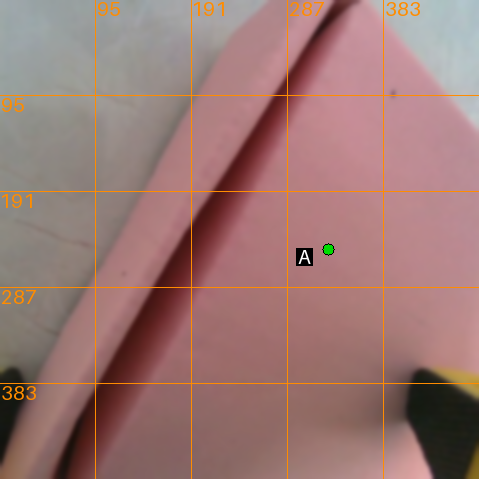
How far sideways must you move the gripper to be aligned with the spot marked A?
Roughly 2.2 cm to the right.
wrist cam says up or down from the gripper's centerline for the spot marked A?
Go up to aim at the spot marked A.
